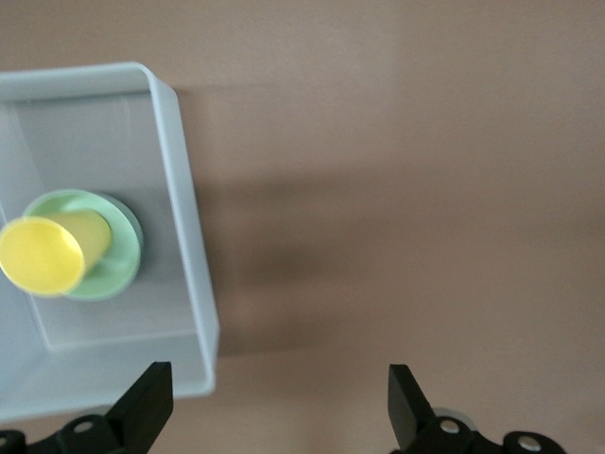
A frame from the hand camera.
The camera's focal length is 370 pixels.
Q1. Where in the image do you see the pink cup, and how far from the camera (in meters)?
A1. Not in view.

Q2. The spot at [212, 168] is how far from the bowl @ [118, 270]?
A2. 0.151 m.

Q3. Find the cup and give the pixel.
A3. [43, 253]

